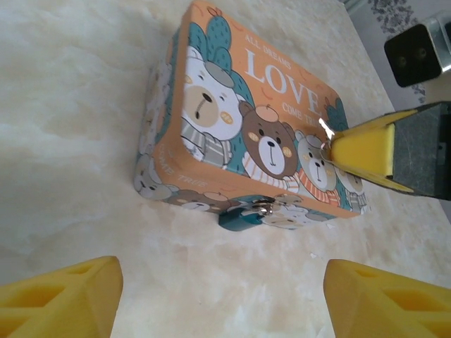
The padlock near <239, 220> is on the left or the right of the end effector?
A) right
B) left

A

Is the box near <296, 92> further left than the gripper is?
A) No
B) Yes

A

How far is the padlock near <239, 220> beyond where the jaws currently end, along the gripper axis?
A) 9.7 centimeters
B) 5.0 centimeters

A

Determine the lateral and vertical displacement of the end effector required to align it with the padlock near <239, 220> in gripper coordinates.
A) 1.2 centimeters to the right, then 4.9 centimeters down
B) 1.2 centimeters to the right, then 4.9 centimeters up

A

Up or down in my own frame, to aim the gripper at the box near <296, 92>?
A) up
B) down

A

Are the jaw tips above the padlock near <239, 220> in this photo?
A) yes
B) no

B

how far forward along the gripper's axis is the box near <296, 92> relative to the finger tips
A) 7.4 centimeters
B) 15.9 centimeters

B

